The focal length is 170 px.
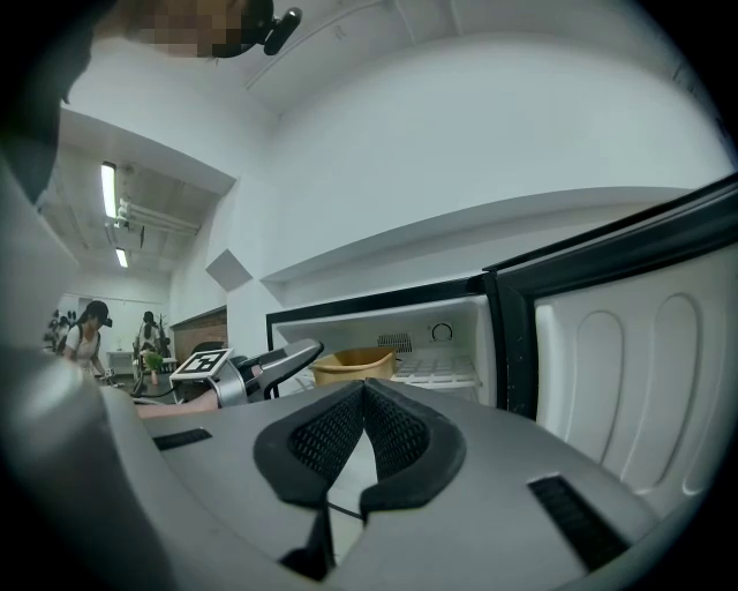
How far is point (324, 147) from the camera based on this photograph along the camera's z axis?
0.732m

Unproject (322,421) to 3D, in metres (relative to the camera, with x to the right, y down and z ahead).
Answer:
(-0.021, 0.062, 0.070)

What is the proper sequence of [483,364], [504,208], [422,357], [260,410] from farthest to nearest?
[504,208] > [422,357] > [483,364] > [260,410]

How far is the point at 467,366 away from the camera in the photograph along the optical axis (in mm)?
259

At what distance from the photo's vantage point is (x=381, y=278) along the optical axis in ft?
2.268

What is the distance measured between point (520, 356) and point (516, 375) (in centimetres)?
1.8

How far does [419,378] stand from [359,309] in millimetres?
149

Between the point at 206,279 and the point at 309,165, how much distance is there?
1.595m

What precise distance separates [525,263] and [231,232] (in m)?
1.058

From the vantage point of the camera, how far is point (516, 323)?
11.1 centimetres

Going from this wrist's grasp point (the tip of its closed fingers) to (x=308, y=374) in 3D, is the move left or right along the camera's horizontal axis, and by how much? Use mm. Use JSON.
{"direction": "left", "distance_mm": 115}

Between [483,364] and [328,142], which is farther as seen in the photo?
[328,142]

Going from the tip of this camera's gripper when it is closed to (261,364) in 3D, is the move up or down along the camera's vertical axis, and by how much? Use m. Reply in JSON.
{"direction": "down", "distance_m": 0.029}

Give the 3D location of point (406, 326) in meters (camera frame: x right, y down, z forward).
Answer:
(0.095, 0.083, 0.407)

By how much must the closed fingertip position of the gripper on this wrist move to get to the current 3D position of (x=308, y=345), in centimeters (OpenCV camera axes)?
(-6.8, 1.6, 10.3)

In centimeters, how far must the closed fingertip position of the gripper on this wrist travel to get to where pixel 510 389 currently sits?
13.1

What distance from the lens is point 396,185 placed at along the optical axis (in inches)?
20.97

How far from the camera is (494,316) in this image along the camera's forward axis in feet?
0.447

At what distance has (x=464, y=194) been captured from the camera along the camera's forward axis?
1.420 ft

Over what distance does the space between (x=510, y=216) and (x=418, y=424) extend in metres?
0.687

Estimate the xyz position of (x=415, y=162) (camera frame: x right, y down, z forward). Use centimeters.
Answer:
(16.8, -44.6, 50.8)

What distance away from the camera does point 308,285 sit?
86.4 centimetres

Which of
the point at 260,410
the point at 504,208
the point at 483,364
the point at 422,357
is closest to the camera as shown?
the point at 260,410

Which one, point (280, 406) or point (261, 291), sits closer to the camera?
point (280, 406)

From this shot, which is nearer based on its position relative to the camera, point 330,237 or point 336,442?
point 336,442

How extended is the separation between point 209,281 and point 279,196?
4.195ft

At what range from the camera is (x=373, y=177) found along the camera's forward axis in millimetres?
577
